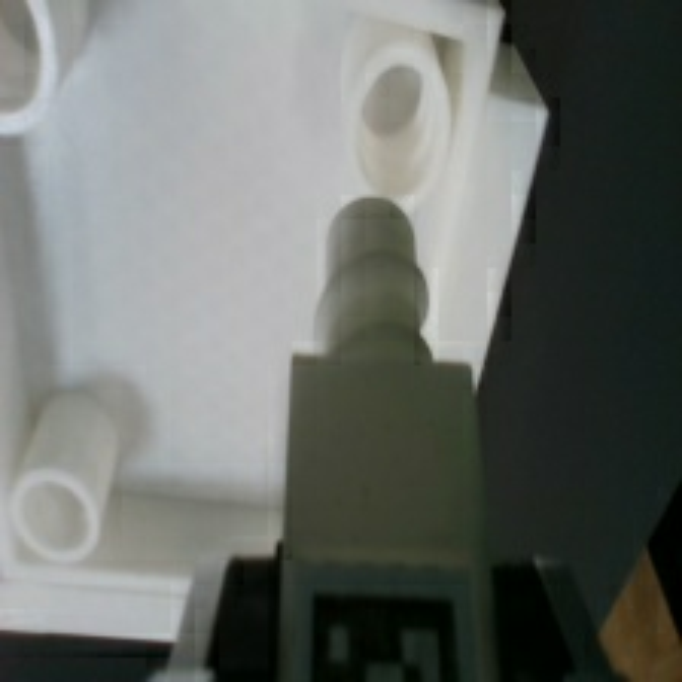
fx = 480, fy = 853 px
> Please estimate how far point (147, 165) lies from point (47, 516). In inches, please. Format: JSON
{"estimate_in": 4}
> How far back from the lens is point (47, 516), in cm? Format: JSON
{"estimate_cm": 20}
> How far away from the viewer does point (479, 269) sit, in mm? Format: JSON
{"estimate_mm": 170}
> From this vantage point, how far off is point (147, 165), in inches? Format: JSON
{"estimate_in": 7}
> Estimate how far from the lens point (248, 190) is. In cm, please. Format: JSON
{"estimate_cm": 18}
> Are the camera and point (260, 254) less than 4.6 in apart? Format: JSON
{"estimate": false}
